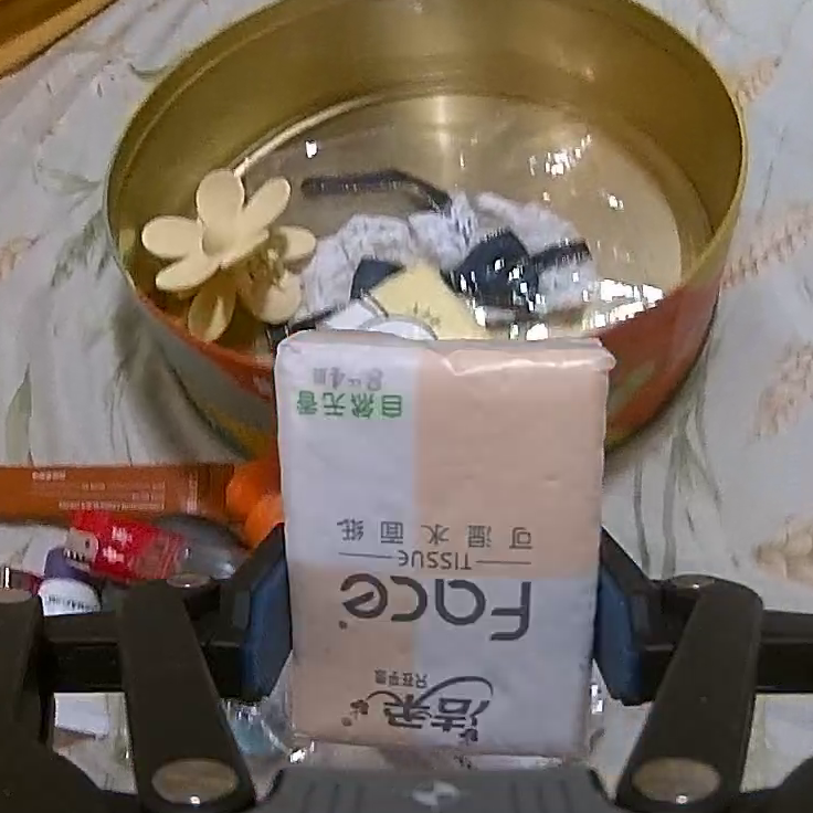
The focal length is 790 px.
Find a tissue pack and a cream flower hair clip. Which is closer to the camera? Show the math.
Tissue pack: at (443, 527), depth ≈ 10.9 cm
Cream flower hair clip: at (217, 251), depth ≈ 33.1 cm
Depths: 10.9 < 33.1
Closer: tissue pack
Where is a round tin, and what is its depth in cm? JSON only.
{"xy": [714, 107], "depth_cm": 31.8}
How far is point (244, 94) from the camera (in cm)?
41.6
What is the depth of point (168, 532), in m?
0.28
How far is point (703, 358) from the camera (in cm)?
32.1
